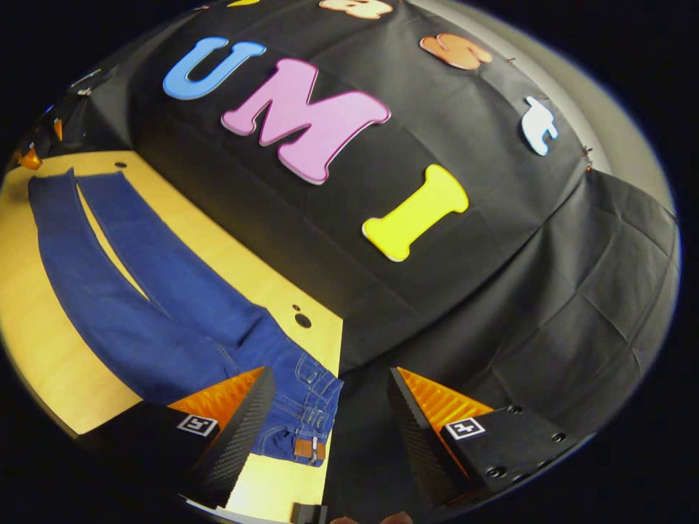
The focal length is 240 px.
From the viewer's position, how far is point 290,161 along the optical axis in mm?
489

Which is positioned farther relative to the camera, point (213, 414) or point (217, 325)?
point (217, 325)

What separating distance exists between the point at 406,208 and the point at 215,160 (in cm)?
52.0

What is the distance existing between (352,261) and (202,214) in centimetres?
47.0

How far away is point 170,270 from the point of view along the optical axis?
35.3 cm

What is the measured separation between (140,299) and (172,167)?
500 mm

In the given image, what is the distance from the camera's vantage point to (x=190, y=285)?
0.367 meters

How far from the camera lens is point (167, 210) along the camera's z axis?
0.471 m

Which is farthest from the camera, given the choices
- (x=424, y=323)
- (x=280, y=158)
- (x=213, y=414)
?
(x=424, y=323)

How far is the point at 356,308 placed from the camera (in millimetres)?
666

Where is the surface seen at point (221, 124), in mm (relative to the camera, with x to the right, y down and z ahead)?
(-329, -422, 447)

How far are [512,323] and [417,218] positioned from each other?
42.6cm

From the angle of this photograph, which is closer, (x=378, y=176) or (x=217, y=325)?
(x=217, y=325)

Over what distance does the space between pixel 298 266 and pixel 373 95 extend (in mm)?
542

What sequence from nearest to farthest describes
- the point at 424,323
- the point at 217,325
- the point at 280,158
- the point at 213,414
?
the point at 213,414, the point at 217,325, the point at 280,158, the point at 424,323

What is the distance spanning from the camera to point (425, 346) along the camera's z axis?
645 millimetres

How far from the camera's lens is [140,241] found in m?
0.331

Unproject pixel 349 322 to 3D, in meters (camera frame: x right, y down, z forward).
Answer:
(0.001, 0.209, 0.693)

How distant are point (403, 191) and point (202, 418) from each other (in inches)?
21.94

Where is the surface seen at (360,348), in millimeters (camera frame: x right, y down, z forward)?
(39, 327, 723)

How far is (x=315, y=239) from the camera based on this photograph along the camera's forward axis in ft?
1.897

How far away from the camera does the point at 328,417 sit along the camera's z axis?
32.6 centimetres
